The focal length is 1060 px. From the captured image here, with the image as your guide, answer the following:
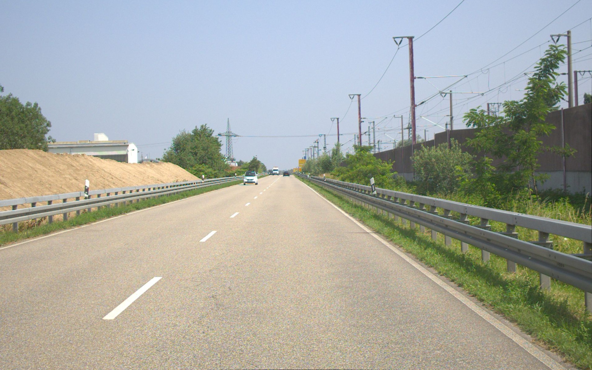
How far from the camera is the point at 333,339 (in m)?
9.59

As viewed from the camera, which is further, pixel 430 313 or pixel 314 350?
pixel 430 313

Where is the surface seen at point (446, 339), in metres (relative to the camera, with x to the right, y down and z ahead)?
(1.39, 1.43, 9.62)

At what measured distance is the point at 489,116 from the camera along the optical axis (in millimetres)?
30495

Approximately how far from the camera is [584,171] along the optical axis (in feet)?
120

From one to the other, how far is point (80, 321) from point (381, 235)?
48.4 feet

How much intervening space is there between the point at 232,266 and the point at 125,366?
27.7ft

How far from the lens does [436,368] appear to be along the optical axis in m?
8.17

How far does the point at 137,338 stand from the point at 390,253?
34.3 ft

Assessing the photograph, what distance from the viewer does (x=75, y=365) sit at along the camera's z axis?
8.22 metres

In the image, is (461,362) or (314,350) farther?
(314,350)

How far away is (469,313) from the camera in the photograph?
1132 cm

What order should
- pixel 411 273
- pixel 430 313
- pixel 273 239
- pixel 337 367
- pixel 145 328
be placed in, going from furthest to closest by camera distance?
pixel 273 239, pixel 411 273, pixel 430 313, pixel 145 328, pixel 337 367

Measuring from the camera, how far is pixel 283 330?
10060 mm

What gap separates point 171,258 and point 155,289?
472 cm

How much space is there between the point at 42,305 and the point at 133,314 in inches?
54.5

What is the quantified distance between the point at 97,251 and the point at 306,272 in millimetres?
5579

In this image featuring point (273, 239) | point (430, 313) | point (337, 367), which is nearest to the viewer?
point (337, 367)

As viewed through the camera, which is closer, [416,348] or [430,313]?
[416,348]

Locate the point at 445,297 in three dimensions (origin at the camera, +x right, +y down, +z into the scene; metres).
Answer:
(1.83, 1.39, 12.76)

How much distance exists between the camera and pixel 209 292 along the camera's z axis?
13.0 meters

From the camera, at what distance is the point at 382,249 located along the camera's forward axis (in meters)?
20.0

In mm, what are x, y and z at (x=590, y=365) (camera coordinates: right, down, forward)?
(2277, 1402, 8101)
